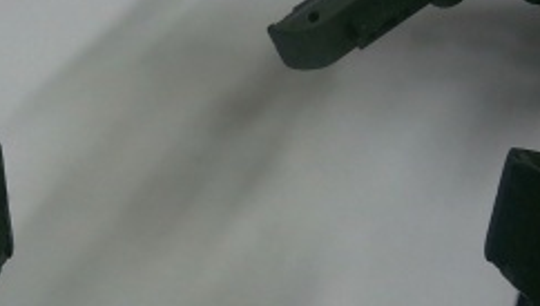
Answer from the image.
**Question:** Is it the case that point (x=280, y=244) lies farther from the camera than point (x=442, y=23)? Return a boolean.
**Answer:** False

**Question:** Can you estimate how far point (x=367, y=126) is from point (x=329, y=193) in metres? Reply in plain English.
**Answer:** Straight line: 0.050 metres.

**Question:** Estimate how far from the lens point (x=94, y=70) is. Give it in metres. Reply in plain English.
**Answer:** About 0.259 metres from the camera.

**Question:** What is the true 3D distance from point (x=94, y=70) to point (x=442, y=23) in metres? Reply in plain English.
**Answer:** It comes to 0.224 metres.

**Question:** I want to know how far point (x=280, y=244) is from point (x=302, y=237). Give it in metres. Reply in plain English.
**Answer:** Just about 0.011 metres.

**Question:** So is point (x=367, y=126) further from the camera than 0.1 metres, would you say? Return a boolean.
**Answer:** True

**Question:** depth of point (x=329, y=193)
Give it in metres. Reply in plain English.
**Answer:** 0.248 metres or so.

